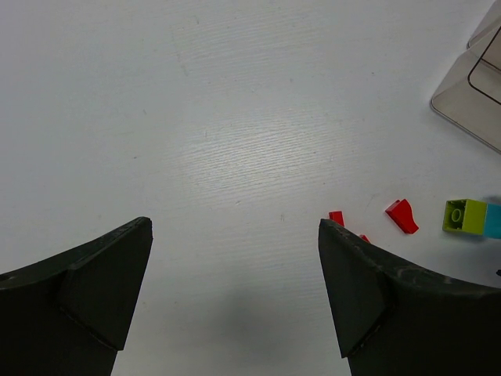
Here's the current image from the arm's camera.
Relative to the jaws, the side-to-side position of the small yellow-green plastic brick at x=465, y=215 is 21.6 cm right.
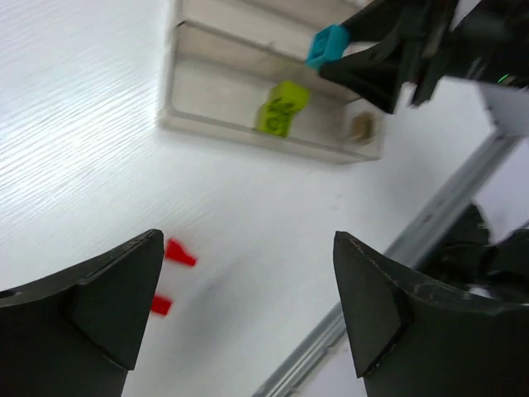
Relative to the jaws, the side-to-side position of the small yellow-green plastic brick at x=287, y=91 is 3.4 cm right.
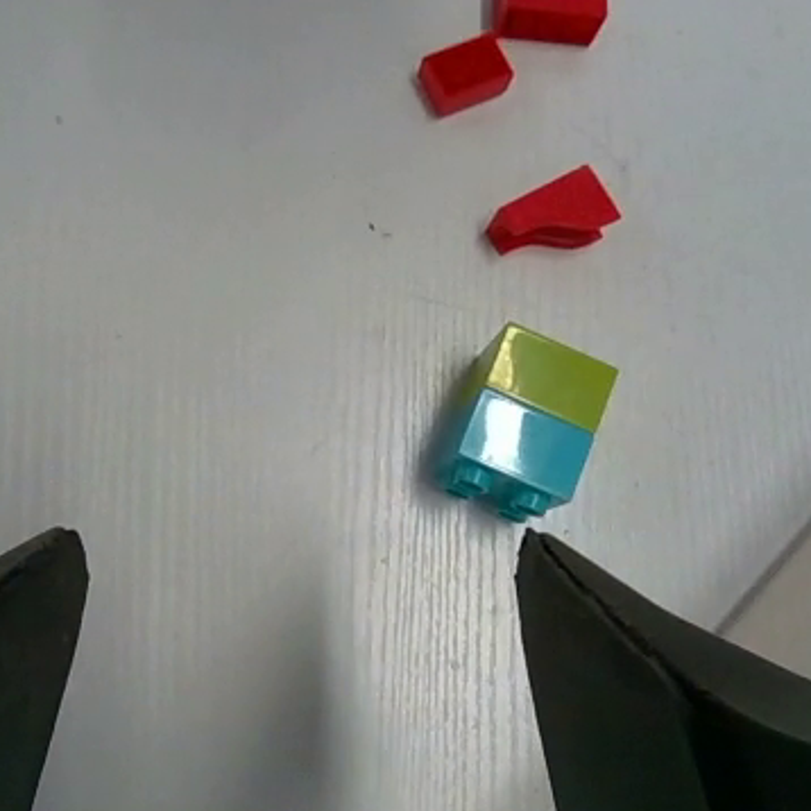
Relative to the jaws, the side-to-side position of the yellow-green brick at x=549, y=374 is 6.1 cm right.
